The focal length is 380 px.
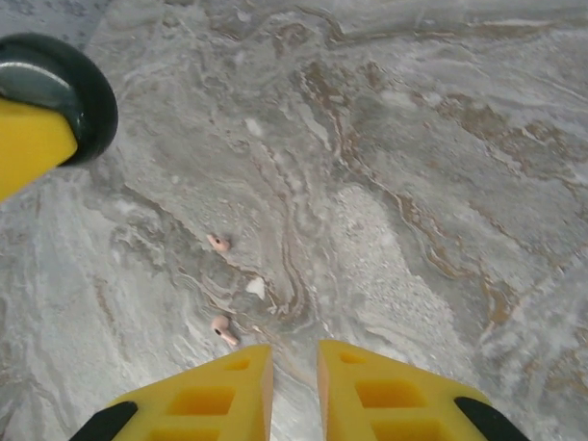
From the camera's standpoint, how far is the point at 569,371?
0.777 feet

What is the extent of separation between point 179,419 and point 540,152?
0.315 metres

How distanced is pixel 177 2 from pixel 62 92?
52.7 centimetres

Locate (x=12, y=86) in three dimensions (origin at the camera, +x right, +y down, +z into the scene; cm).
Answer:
(-10.3, -4.9, 13.6)

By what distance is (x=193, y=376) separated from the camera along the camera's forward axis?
0.074 metres

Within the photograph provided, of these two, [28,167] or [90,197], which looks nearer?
[28,167]

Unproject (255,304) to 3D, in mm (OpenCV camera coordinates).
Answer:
(-35, 77, 346)

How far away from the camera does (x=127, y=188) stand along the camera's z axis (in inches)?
18.79

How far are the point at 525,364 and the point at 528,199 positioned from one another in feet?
0.380

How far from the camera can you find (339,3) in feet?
1.383

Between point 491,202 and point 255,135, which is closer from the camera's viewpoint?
point 491,202

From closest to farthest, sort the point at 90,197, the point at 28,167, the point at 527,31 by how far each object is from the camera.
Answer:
1. the point at 28,167
2. the point at 527,31
3. the point at 90,197

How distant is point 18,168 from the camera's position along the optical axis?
0.430 ft

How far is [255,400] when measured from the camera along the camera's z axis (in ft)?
0.212

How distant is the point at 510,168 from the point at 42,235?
0.575 m

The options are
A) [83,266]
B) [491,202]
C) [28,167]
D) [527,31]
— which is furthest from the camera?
[83,266]

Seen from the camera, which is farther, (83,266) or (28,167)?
(83,266)

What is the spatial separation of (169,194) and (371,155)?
0.786 feet

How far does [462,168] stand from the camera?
0.305 m

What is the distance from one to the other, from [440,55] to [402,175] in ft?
0.406

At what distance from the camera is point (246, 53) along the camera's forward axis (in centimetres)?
46.2

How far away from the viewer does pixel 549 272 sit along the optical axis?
257mm

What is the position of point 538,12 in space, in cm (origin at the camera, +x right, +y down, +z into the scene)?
(20.9, -17.9, 31.9)
